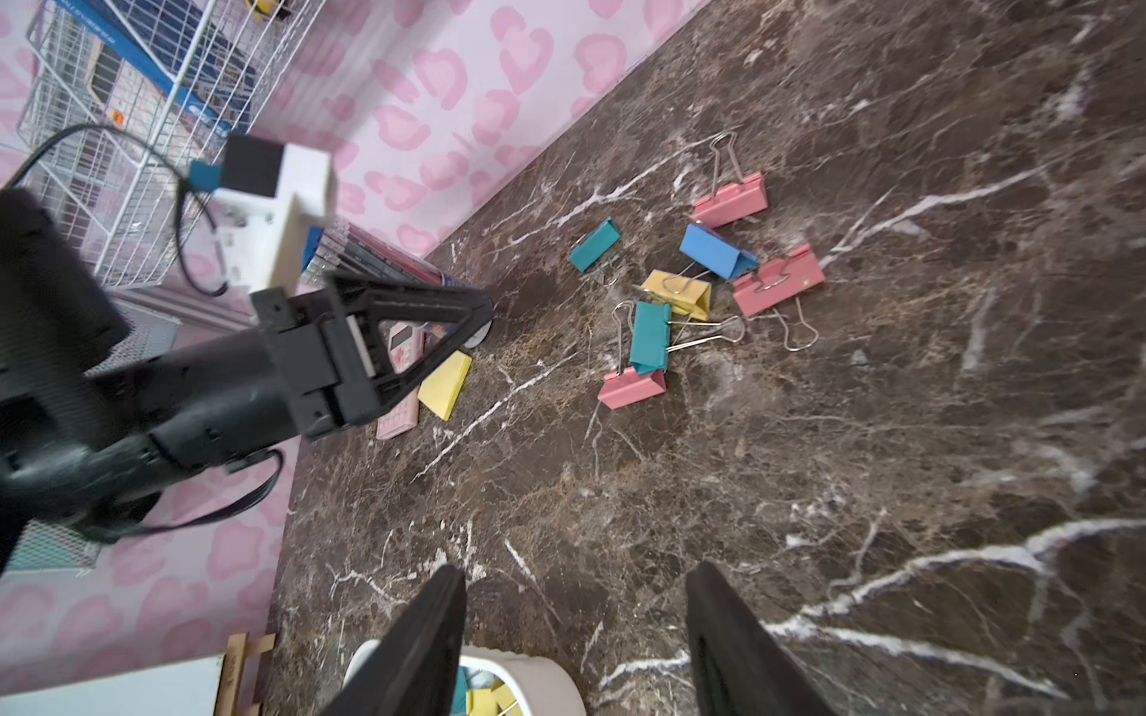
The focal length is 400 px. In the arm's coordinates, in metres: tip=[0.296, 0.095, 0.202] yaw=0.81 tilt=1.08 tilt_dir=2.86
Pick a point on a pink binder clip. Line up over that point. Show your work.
Pink binder clip: pixel (730, 202)
Spot straight below the gripper: (786, 574)
Offset right in the image ≈ 0.015 m (measured parallel to the ground, though from here the point appears left of the landing spot)
Offset up in the image ≈ 0.228 m
Image right, in the arm's axes = (cos(yaw), sin(yaw)) = (cos(0.81), sin(0.81)) = (0.689, 0.724)
Image up, in the arm's axes = (-sin(yaw), cos(yaw)) = (-0.724, 0.689)
Move = offset right × image right + offset up × image up = 0.015 × (0.689, 0.724) + 0.228 × (-0.724, 0.689) = (-0.155, 0.168) m
New position = tip + move = (0.296, 0.095) + (-0.155, 0.168) = (0.141, 0.263) m
Distance to move = √((-0.155)² + 0.168²) = 0.229 m
Lined up before moving (within 0.02 m)? 0.229 ≥ 0.02, so no
